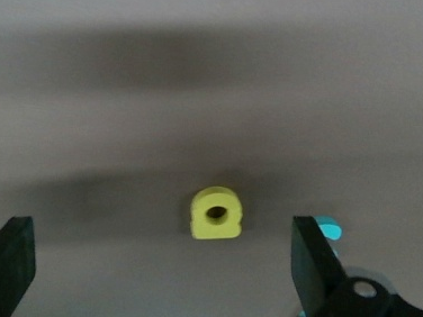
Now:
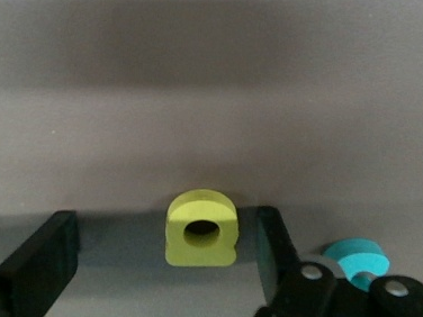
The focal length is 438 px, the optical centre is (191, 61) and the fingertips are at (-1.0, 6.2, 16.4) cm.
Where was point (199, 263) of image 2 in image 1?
[215, 236]
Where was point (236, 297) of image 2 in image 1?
[231, 249]
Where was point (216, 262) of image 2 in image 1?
[227, 235]
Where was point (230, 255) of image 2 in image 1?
[236, 229]
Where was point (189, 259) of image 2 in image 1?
[208, 234]
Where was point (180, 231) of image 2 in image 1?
[202, 215]
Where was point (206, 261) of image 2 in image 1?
[220, 234]
